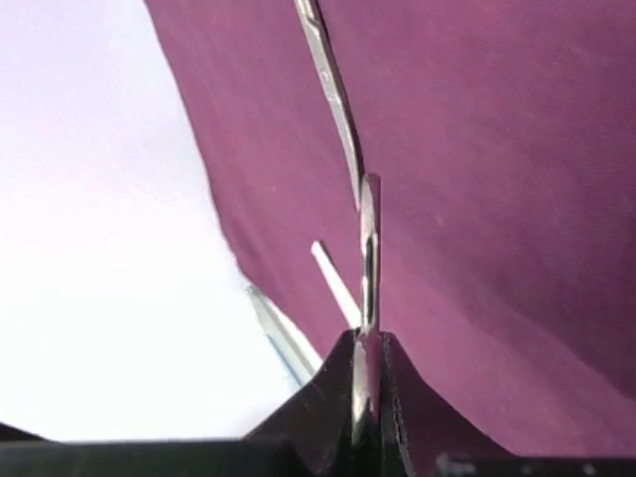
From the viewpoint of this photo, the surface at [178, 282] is 65 cm away.
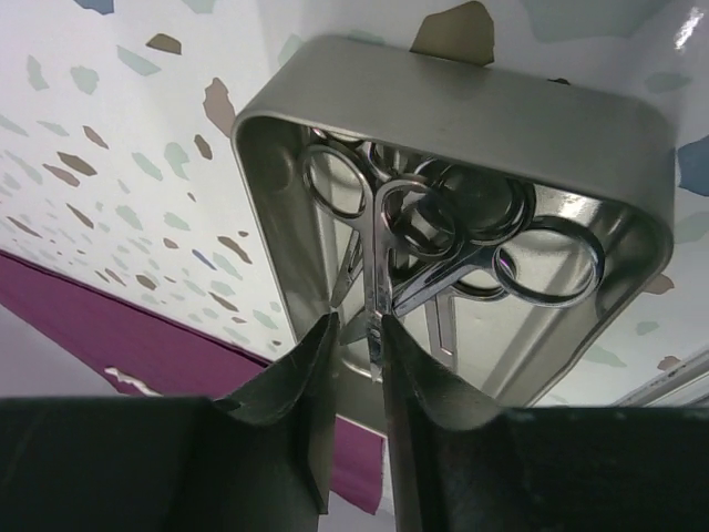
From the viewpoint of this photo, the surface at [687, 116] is 8 cm away.
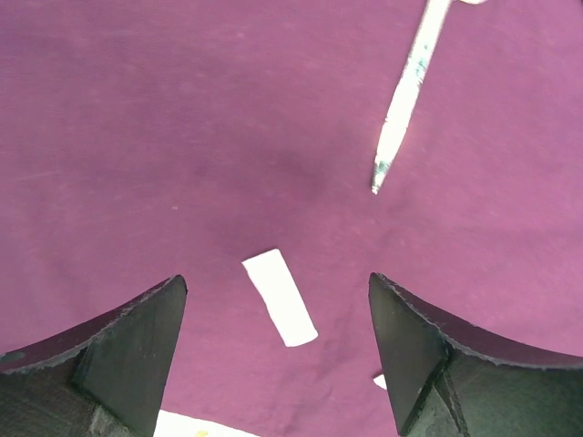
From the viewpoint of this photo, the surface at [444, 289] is 24 cm away.
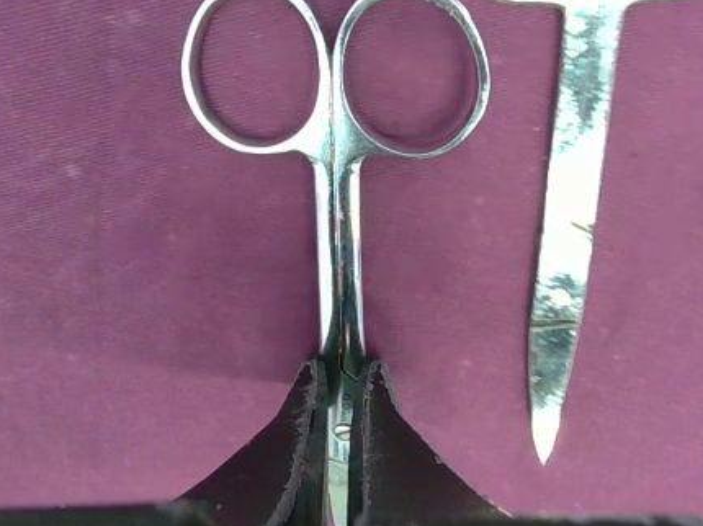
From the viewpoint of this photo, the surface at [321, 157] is 12 cm away.
